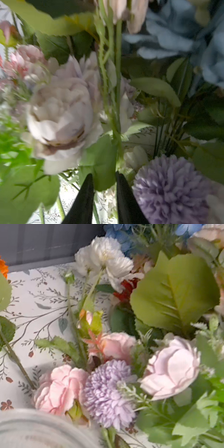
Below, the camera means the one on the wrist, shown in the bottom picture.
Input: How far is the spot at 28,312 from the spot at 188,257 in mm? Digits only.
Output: 215
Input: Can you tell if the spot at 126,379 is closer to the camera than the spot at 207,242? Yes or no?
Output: yes
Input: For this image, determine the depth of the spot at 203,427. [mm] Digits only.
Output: 255
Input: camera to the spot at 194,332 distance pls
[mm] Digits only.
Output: 417
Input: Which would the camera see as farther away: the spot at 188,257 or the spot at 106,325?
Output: spot at 106,325
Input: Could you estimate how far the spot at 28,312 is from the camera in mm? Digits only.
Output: 439
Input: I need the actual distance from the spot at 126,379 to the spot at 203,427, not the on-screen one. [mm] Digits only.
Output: 74
